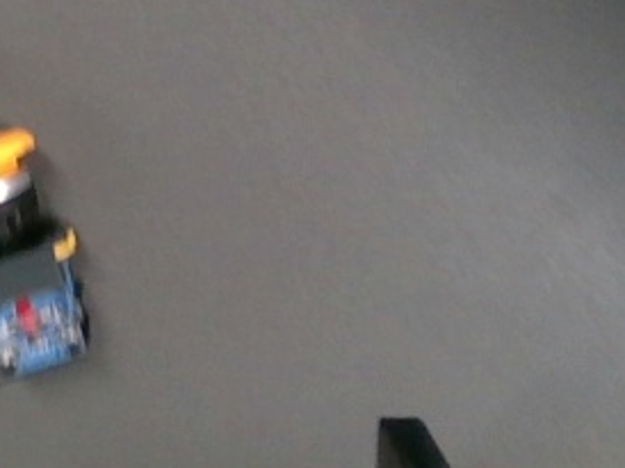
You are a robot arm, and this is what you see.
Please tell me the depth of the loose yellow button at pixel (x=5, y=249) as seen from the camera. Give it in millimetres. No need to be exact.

291 mm.

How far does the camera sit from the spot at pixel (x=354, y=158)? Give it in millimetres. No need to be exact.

331 mm.

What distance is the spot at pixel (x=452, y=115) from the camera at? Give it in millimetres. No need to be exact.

336 mm.

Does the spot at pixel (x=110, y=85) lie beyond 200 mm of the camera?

Yes.

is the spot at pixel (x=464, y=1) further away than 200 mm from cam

Yes.

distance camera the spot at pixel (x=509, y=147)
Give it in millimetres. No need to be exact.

342 mm.

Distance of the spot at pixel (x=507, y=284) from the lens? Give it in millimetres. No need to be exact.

352 mm.

